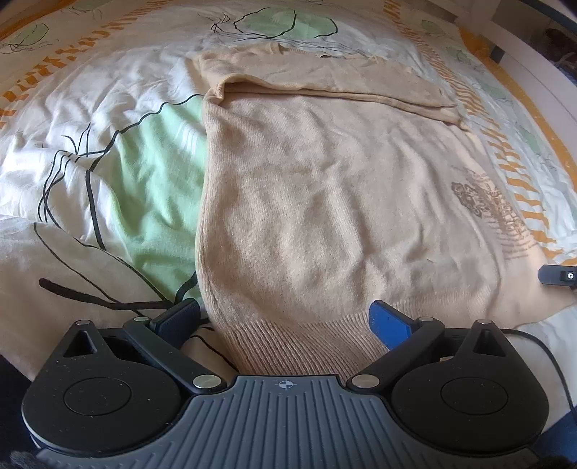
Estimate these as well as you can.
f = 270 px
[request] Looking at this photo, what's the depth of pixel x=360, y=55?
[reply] Approx. 37.7 centimeters.
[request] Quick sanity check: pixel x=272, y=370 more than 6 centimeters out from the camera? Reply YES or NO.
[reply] YES.
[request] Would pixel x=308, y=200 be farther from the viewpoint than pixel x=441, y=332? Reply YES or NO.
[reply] YES.
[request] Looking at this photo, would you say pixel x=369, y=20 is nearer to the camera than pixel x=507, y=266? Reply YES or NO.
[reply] NO.
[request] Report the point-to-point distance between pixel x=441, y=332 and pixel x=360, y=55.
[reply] Approx. 47.2 centimeters.
